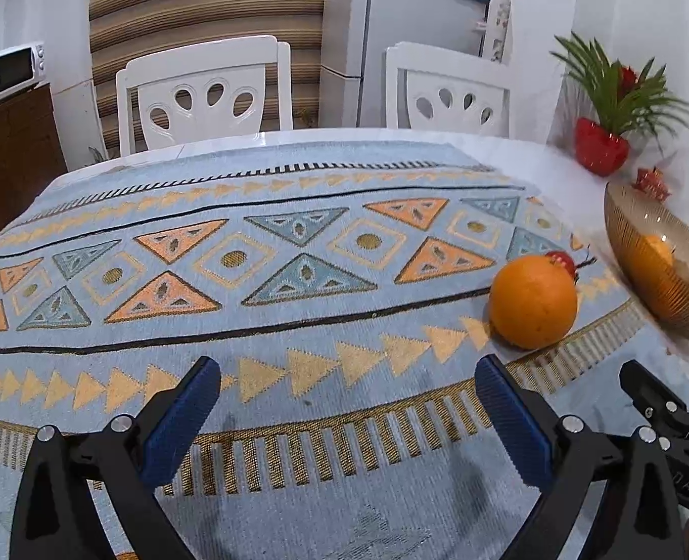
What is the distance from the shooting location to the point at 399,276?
209mm

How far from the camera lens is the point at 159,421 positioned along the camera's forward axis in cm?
6.8

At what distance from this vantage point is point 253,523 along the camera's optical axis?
0.095 metres

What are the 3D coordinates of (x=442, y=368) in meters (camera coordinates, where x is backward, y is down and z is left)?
(-0.160, 0.048, -0.053)

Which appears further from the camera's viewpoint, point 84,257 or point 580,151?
point 580,151

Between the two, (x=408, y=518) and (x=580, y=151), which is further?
(x=580, y=151)

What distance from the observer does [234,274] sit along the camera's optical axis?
0.199 metres

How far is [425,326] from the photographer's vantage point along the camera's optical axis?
0.594 ft

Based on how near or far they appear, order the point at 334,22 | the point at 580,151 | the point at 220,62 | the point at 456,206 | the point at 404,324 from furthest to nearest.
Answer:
the point at 334,22 → the point at 580,151 → the point at 220,62 → the point at 456,206 → the point at 404,324

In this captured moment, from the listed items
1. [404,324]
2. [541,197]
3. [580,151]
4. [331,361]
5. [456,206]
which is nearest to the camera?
[331,361]

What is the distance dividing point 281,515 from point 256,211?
0.714ft

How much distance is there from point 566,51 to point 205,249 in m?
0.835

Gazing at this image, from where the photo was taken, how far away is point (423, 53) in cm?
50.4

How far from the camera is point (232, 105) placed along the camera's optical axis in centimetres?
51.1

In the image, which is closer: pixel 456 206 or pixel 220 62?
pixel 456 206

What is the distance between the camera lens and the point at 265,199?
26.1cm

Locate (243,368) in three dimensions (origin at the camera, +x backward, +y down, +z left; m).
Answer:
(-0.152, 0.046, 0.052)

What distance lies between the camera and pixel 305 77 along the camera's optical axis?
4.548ft

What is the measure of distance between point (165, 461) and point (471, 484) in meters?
0.125

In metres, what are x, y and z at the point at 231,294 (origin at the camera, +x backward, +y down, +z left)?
(-0.187, 0.009, 0.071)

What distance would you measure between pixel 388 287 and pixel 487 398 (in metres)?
0.112

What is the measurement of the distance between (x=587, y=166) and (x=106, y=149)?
84.00 inches

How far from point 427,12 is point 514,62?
40.0 centimetres
